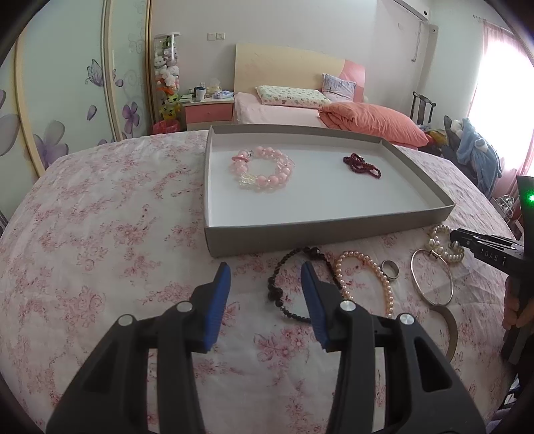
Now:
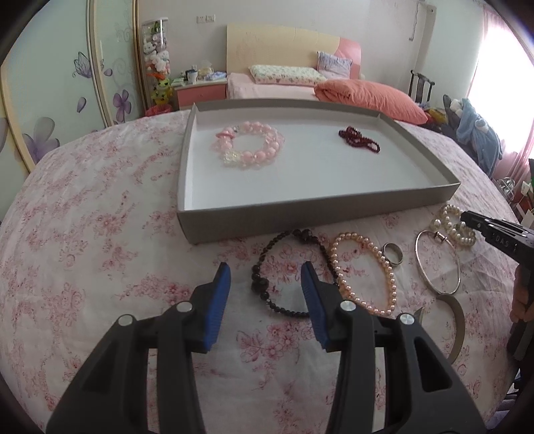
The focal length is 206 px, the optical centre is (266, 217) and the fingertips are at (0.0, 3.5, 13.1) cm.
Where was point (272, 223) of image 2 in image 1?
[285, 241]
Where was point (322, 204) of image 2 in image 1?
[329, 226]
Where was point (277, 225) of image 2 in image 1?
[289, 243]
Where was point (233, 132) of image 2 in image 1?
[247, 156]
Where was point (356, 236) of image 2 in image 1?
[358, 254]
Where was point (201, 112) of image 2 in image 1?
[216, 134]
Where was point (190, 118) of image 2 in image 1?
[208, 140]
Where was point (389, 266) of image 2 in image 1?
[387, 280]
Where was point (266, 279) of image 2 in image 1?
[281, 289]
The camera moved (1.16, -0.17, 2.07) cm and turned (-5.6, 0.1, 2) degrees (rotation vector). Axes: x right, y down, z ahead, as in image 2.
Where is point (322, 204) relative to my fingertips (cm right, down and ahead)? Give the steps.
Match in image 1: (329, 226)
Lens distortion: small
With the camera's turn undone = (329, 226) rotated by (5.6, -0.1, -2) degrees = (329, 204)
Parallax in x = 329 - 322 = 7 px, too small to triangulate
Estimated depth ≈ 13.7 cm
Right of the camera ≈ 3.9 cm
Down from the camera ≈ -0.9 cm
From the fingertips = (right, down, depth) - fingertips = (3.9, -0.9, 13.7) - (0.0, 3.5, 13.1) = (3.9, -4.4, 0.6) cm
Would the fingertips close on that exact spot? no
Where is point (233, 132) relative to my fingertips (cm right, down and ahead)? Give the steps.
Match in image 1: (247, 156)
Lens distortion: too large to triangulate
Estimated depth ≈ 23.9 cm
Right of the camera ≈ -4.1 cm
Down from the camera ≈ -10.6 cm
From the fingertips = (right, down, depth) - fingertips = (-4.1, -10.6, 23.9) - (0.0, 3.5, 13.1) = (-4.1, -14.1, 10.8) cm
Would the fingertips close on that exact spot? no
